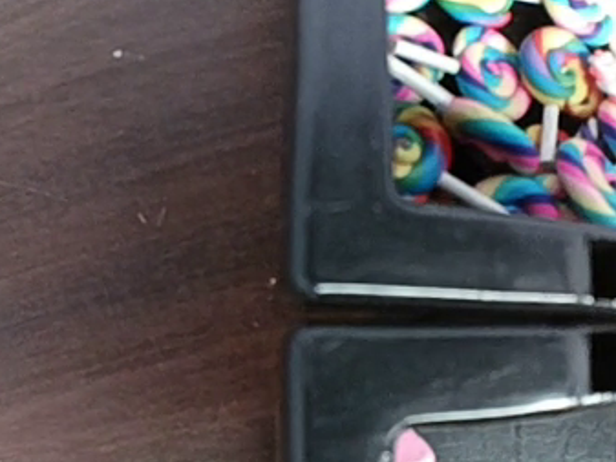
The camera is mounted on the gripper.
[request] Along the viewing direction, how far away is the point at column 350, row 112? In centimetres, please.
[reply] 5.9
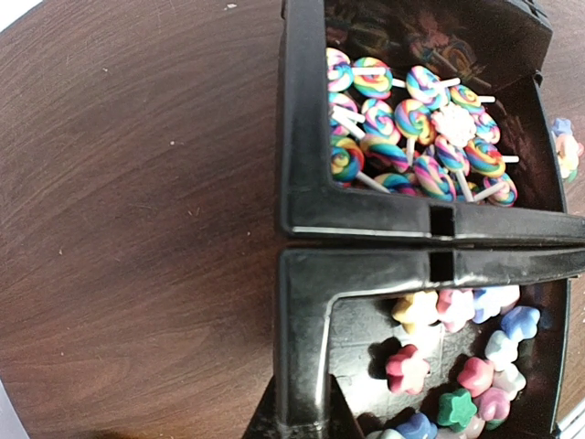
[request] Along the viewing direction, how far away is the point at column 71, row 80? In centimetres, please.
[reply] 21.2
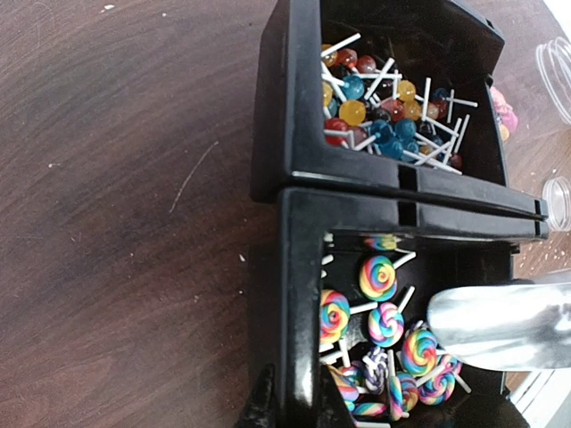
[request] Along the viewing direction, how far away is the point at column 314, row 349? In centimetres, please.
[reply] 6.6
